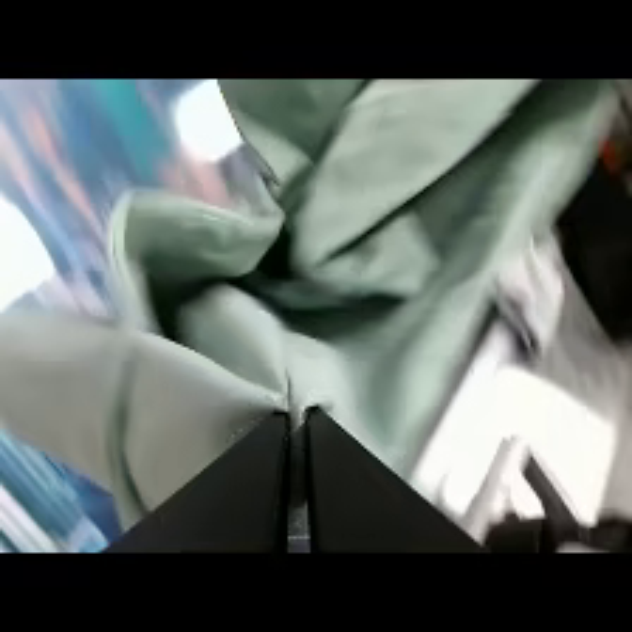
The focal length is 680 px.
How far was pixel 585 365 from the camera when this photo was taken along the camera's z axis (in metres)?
1.009

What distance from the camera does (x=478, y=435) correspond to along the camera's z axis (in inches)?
31.22

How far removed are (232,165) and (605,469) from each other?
709 millimetres

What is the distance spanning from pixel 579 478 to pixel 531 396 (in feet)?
0.468

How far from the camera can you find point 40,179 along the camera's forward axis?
0.498m

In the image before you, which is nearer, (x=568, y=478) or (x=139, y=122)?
(x=139, y=122)

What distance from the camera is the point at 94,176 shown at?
1.733 feet

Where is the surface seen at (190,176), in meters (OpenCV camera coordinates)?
(-0.091, -0.133, 0.596)

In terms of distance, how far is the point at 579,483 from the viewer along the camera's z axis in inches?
36.21

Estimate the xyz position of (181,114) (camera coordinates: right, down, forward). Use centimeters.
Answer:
(-10.0, -19.0, 60.5)

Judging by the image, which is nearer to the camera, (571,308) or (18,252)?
(18,252)

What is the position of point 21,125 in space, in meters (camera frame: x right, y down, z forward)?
(-0.197, -0.145, 0.488)

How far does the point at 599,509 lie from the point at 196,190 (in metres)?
0.716

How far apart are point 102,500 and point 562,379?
27.48 inches

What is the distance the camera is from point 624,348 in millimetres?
1093

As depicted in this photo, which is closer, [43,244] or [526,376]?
[43,244]

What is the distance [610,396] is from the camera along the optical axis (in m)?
1.039

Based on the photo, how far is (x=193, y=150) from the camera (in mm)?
602

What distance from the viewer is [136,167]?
1.824 feet

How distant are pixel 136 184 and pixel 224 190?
0.293ft

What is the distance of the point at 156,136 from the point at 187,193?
53 millimetres
